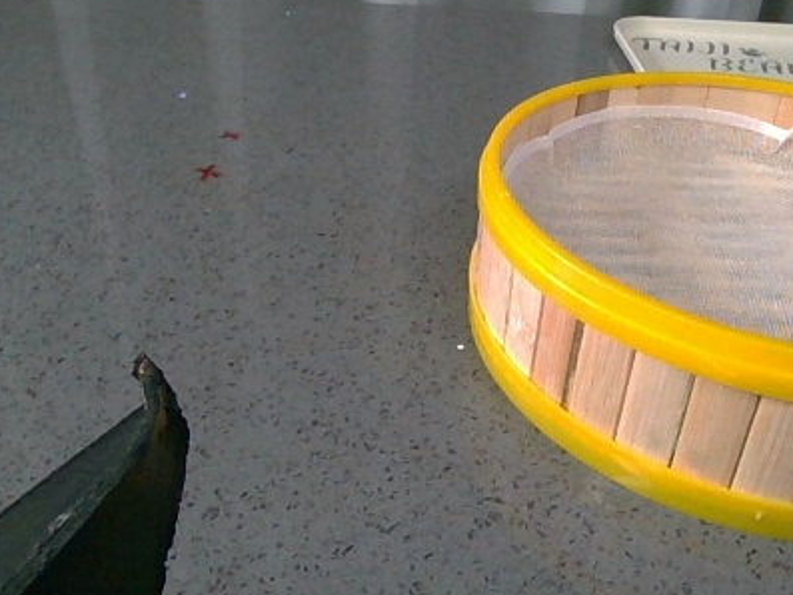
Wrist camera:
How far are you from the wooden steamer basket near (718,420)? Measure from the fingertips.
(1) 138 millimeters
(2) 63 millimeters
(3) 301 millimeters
(1) 138 millimeters
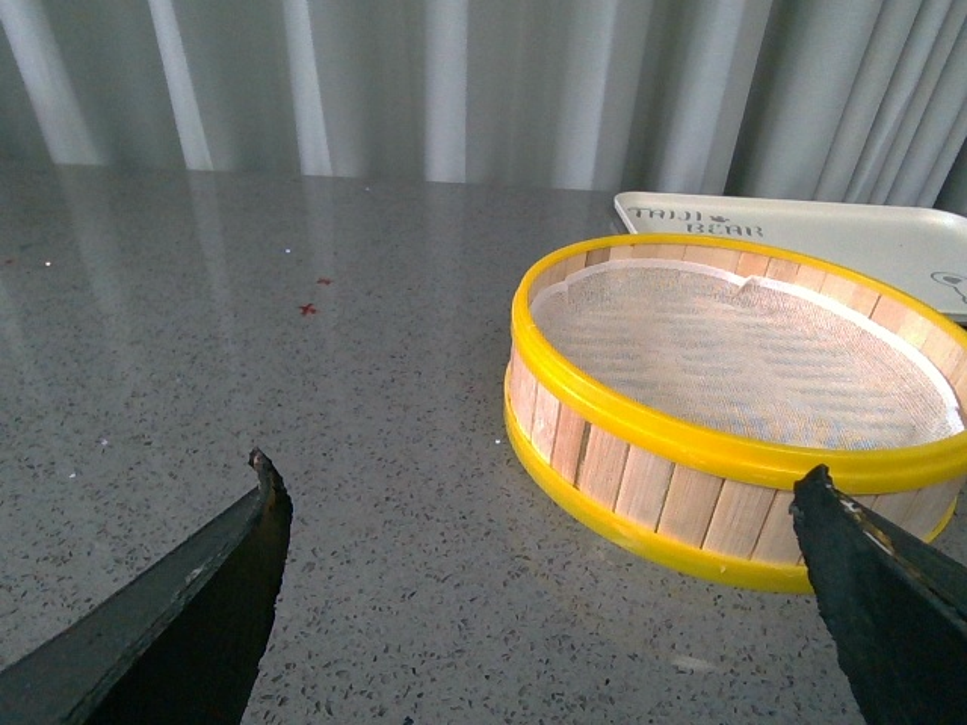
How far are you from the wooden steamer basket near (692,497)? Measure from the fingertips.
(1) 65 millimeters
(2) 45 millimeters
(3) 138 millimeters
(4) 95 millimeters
(3) 138 millimeters
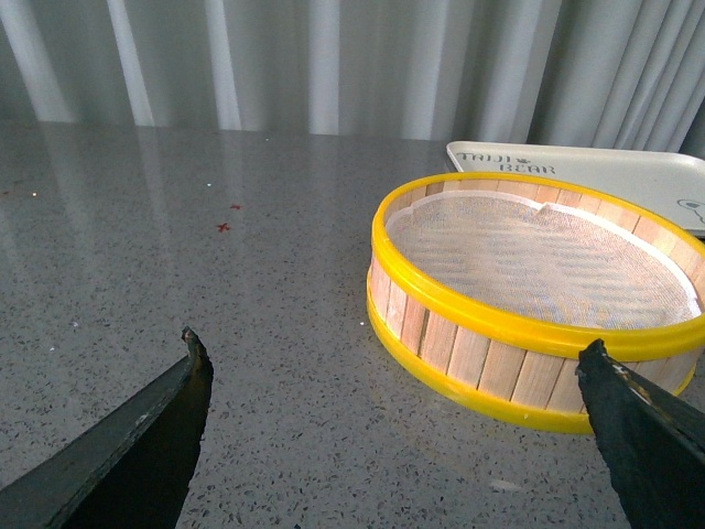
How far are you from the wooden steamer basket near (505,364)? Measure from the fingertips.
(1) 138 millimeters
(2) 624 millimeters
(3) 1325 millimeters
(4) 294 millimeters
(1) 138 millimeters
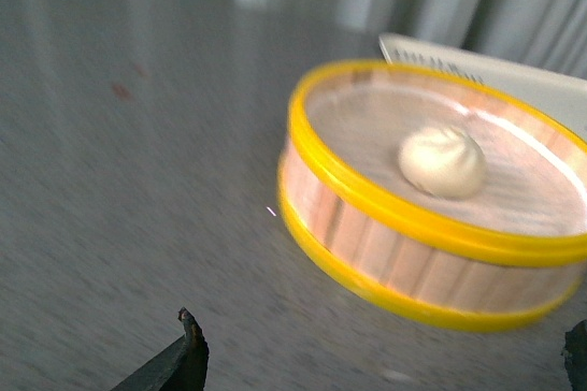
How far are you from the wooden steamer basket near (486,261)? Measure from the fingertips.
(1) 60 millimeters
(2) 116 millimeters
(2) 116 millimeters
